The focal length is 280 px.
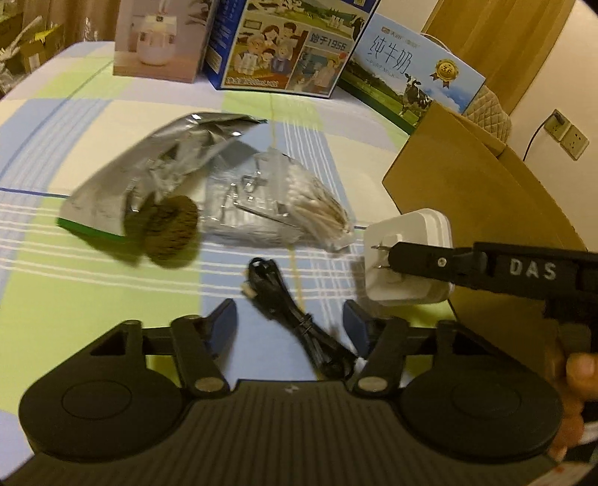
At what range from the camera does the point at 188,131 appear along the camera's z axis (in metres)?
0.185

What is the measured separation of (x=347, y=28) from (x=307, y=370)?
0.473 m

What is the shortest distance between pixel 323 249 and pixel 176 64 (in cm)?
33.2

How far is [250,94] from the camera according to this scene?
1.251 feet

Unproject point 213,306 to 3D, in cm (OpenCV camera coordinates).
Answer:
(-5.1, 4.5, 17.2)

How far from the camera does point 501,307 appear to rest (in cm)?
18.8

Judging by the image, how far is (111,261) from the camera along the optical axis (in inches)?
6.36

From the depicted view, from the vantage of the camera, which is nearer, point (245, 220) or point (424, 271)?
point (424, 271)

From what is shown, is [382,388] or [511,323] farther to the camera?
[511,323]

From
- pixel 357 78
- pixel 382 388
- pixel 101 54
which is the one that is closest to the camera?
pixel 382 388

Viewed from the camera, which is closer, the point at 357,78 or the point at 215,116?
the point at 215,116

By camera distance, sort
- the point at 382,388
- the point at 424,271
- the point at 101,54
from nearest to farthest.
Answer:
the point at 382,388
the point at 424,271
the point at 101,54

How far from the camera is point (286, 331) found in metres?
0.178

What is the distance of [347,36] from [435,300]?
430mm

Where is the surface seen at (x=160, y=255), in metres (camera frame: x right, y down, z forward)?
(-0.085, 0.012, 0.167)

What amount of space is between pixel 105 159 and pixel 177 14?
0.746ft

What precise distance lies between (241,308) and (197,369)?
0.370ft

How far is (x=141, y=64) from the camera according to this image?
12.01 inches

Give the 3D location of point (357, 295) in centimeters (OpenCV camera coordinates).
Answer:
(5.3, 4.7, 21.8)

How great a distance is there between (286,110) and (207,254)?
0.923 ft

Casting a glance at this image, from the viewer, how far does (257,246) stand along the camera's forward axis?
0.215 metres

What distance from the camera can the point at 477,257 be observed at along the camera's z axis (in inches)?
4.08

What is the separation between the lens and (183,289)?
171 millimetres
